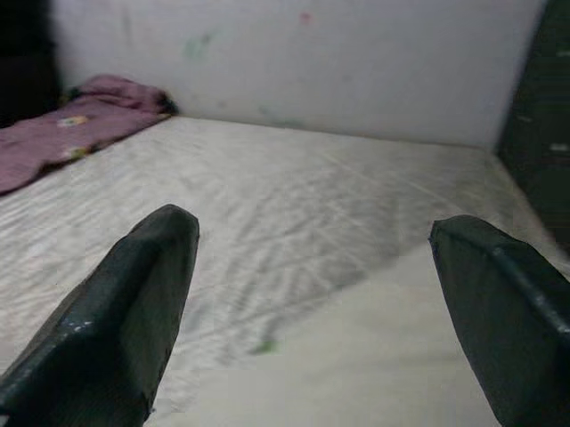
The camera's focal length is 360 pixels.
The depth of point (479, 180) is 100.1 centimetres.
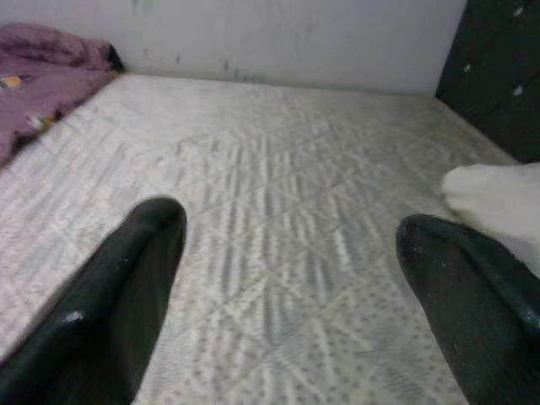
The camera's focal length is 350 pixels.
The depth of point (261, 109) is 108.8 centimetres.
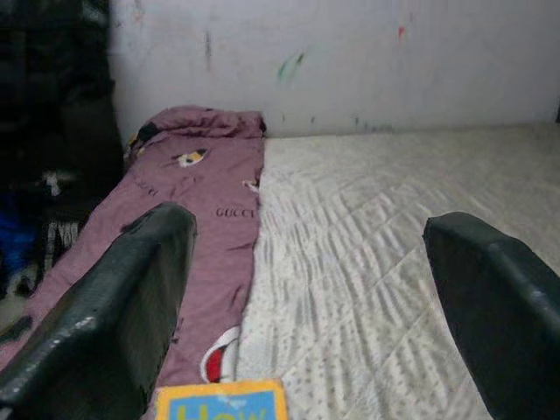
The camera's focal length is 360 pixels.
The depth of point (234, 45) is 127.9 centimetres.
